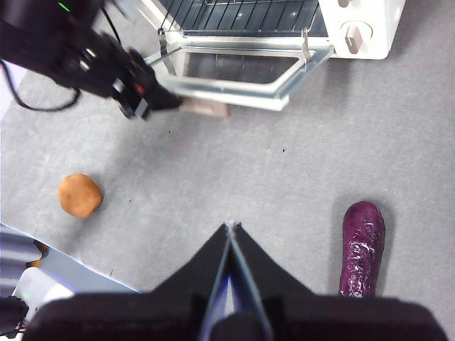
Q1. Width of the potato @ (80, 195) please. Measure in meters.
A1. 0.080 m.

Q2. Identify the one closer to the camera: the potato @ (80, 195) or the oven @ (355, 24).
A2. The oven.

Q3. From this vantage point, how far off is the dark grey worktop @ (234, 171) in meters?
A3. 0.483 m.

